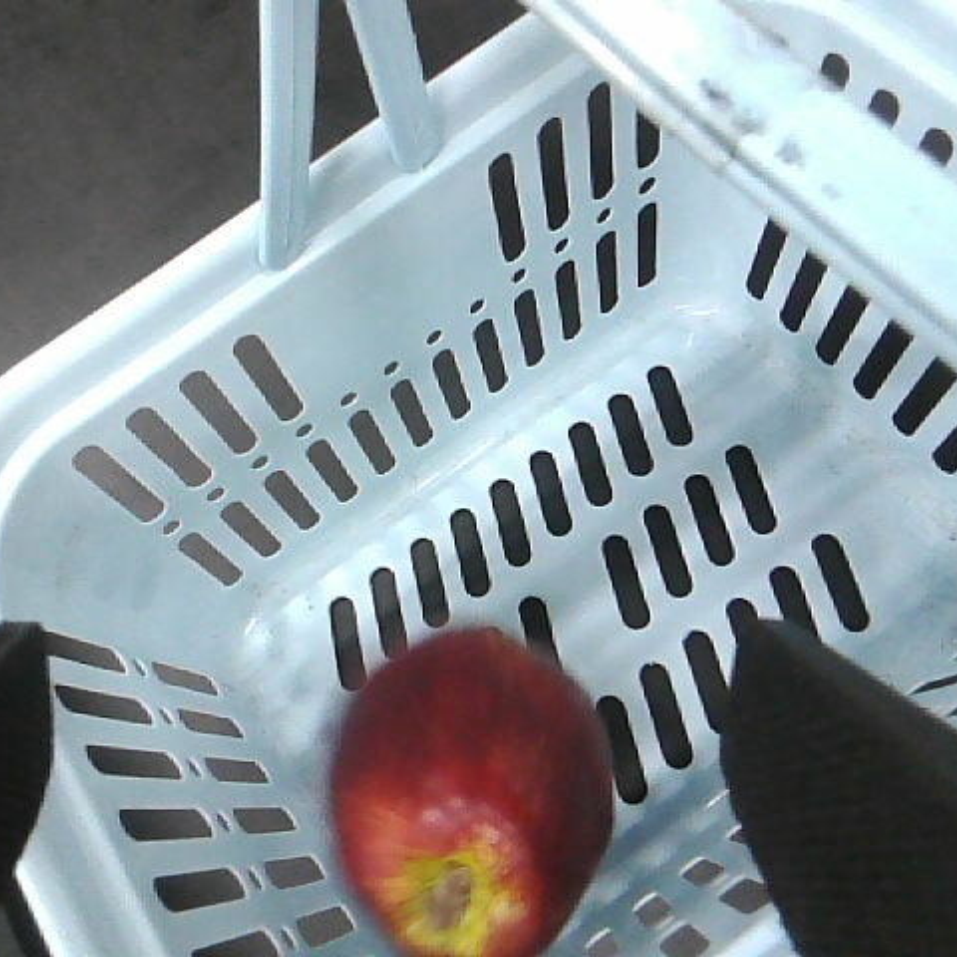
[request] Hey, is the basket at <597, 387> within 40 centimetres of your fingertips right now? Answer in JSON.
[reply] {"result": true}
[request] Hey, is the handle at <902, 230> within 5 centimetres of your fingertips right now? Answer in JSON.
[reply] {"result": false}
